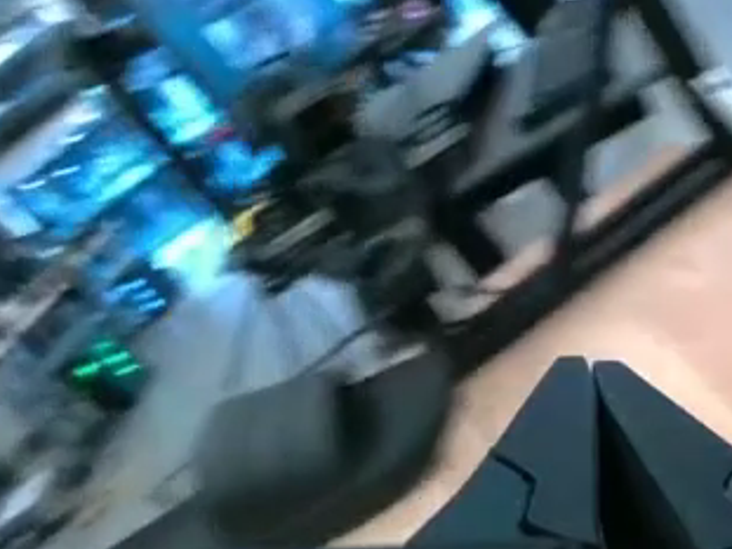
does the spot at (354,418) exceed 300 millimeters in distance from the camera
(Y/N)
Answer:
Y.
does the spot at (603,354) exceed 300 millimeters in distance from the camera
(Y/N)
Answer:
Y.
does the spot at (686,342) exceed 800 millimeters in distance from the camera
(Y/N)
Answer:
N.
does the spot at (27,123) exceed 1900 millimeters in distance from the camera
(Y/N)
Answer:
Y.
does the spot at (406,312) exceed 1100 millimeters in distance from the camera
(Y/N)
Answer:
N.
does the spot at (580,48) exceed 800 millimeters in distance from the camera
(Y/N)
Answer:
Y.
